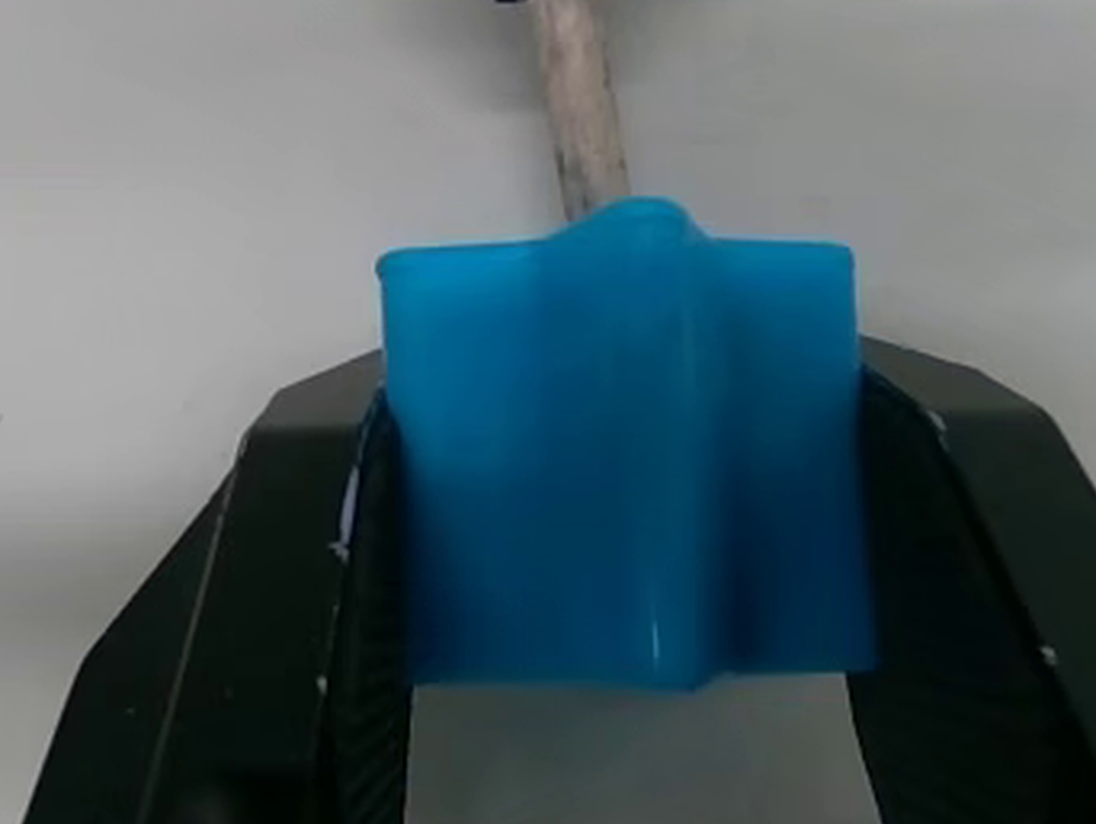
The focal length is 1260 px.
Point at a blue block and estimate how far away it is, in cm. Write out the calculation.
Position in the image: (623, 395)
Edge pixels: (613, 207), (639, 688)
Apparent size = sqrt((639 - 613)^2 + (688 - 207)^2) = 482 px
Actual size ≈ 3.0 cm
Distance = focal length * actual size / apparent size = 1260 * 3.0 / 482 = 7.8 cm
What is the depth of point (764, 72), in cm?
10.7
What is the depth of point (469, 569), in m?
0.080
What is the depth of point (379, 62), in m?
0.107
